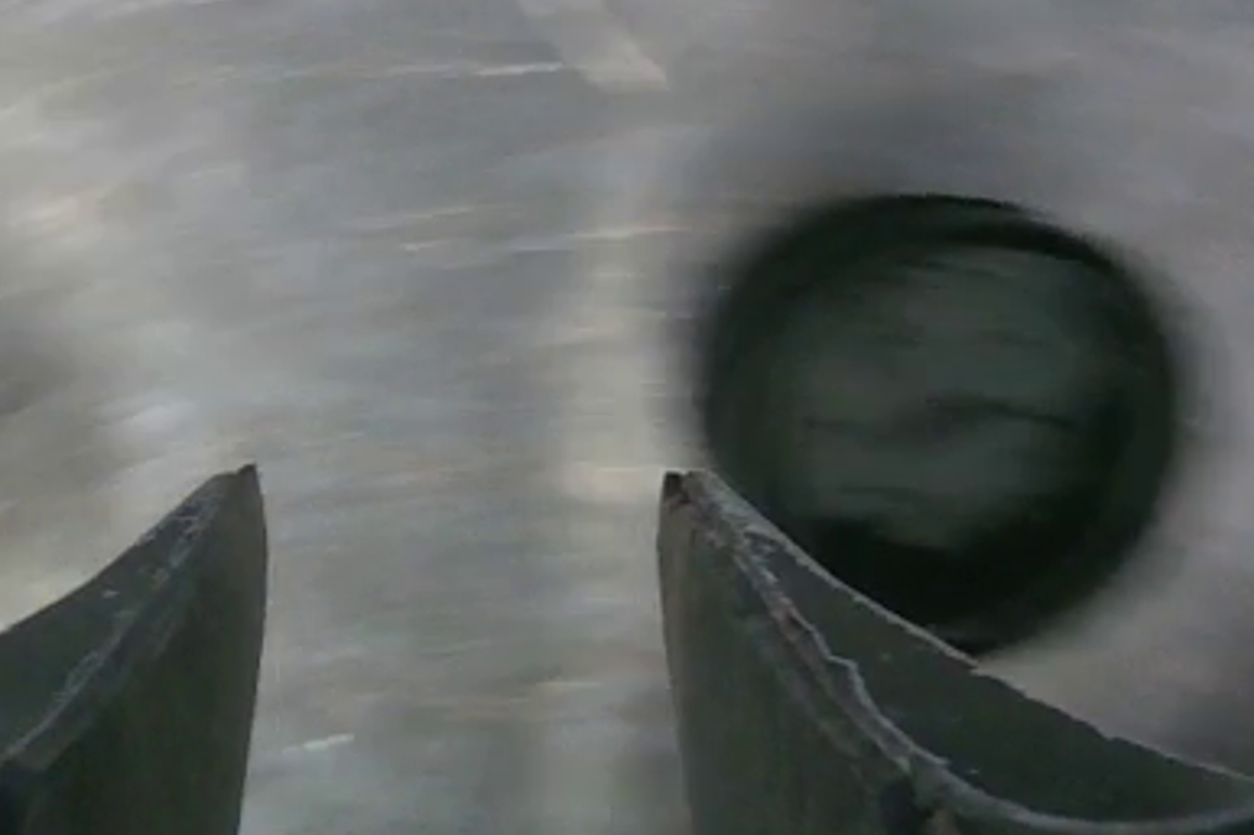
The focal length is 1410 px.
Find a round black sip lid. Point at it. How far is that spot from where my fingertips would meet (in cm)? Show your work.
Where the fingertips would meet: pixel (462, 501), depth ≈ 15.0 cm
Round black sip lid: pixel (937, 388), depth ≈ 28.2 cm
Forward = object depth − fingertip depth = 28.2 − 15.0 = 13.2 cm
Right of the fingertips ≈ 9.4 cm
Down from the fingertips ≈ -0.8 cm
Distance = √(forward² + right² + down²) = √(13.2² + 9.4² + (-0.8)²) = 16.2 cm
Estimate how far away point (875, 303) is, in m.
0.274
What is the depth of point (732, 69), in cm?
32.3
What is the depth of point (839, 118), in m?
0.325
